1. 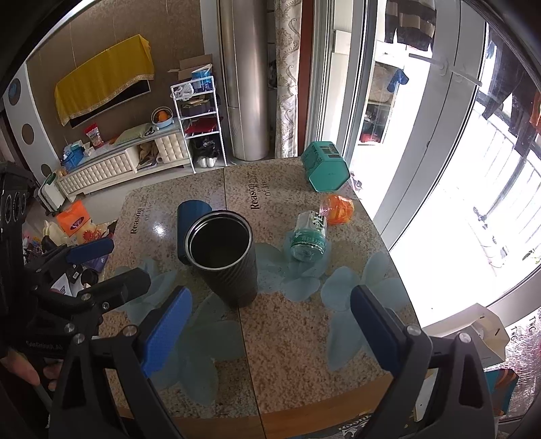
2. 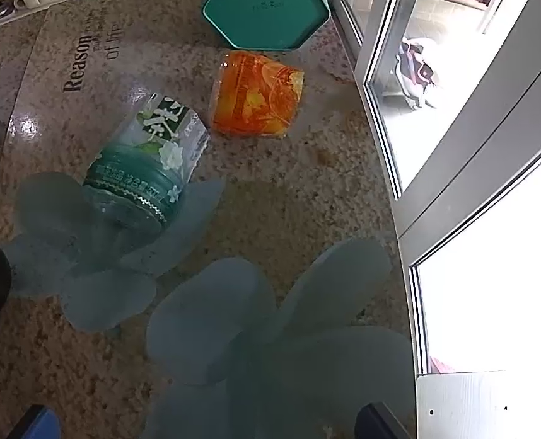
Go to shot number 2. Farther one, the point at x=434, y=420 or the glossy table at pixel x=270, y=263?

the point at x=434, y=420

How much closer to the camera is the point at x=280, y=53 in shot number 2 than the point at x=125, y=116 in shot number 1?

1059mm

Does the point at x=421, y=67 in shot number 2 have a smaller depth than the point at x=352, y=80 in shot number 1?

no

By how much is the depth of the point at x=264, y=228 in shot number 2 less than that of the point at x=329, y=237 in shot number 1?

142mm

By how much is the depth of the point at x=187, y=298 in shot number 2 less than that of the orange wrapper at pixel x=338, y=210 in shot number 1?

141mm

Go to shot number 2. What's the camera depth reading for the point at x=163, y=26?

346mm

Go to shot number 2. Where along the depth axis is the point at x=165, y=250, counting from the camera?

254mm

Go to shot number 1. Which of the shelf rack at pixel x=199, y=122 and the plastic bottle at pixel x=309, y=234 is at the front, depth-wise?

the plastic bottle

